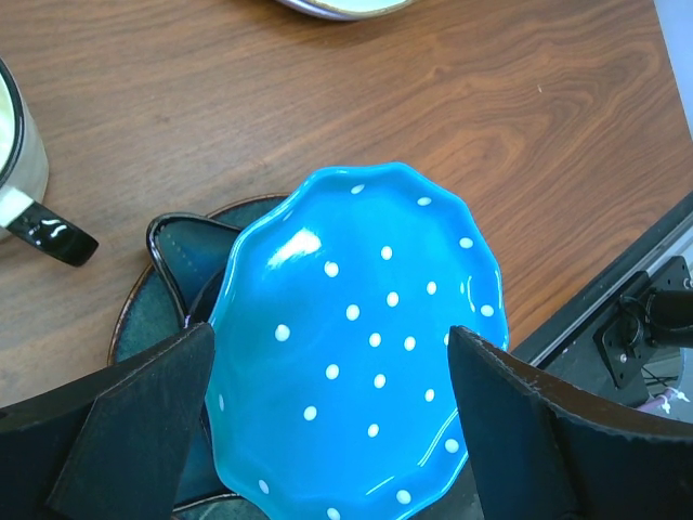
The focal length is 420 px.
(1) With pixel x increasing to the right, is the image centre's x minus the black handle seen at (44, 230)'s x-coordinate negative or positive?
Solution: positive
(2) Relative to the black handle, is a leftward gripper move in the camera view a move toward or away from it?
Solution: toward
